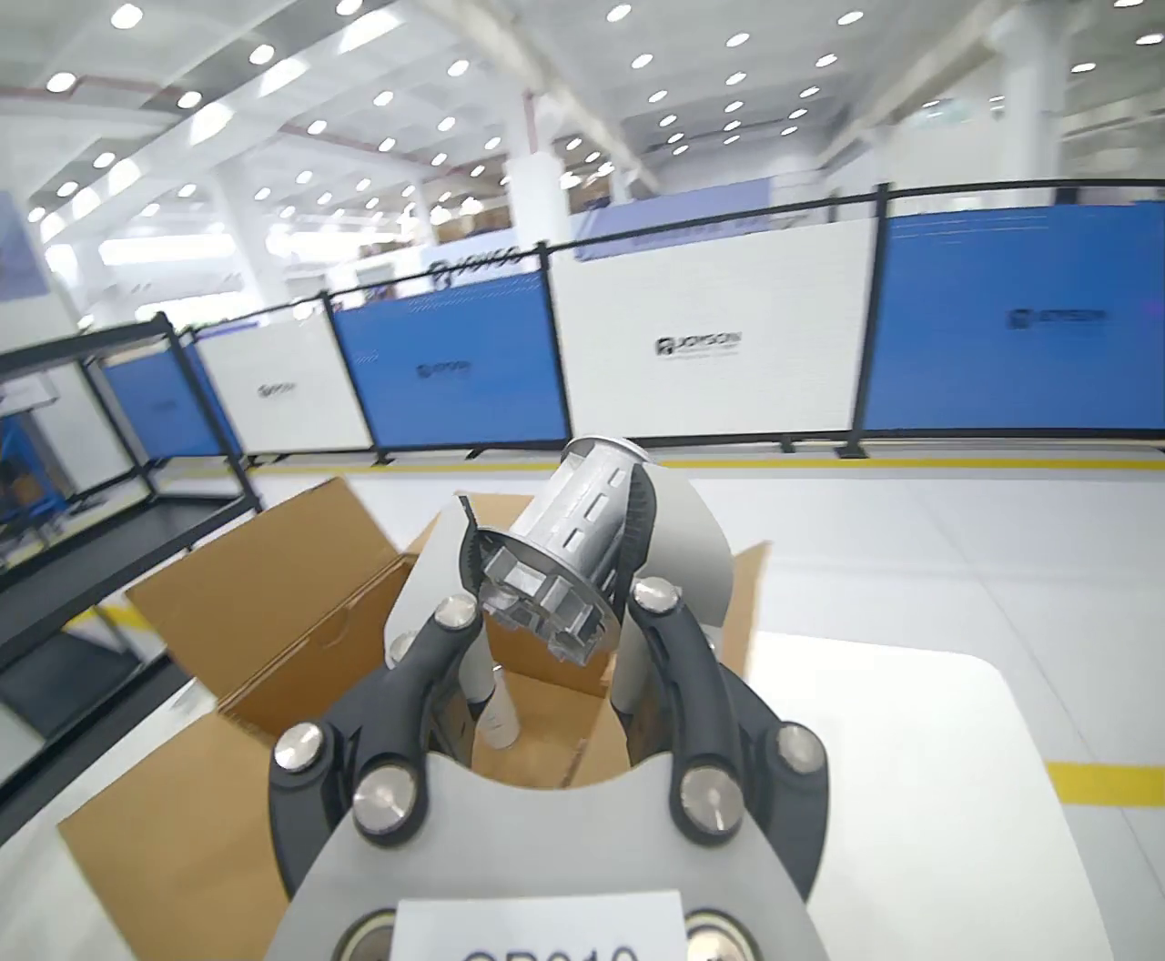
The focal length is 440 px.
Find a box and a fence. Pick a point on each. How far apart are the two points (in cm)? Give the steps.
Box: at (301, 649), depth ≈ 38.9 cm
Fence: at (1001, 321), depth ≈ 176.4 cm
Gap across the image ≈ 230.5 cm
Depth gap = 176.4 - 38.9 = 137.5 cm
Total distance = √(gap across the image² + depth gap²) = √(230.5² + 137.5²) = 268.4 cm
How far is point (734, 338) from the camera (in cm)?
214.4
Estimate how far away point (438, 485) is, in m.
2.60
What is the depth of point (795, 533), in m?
1.67
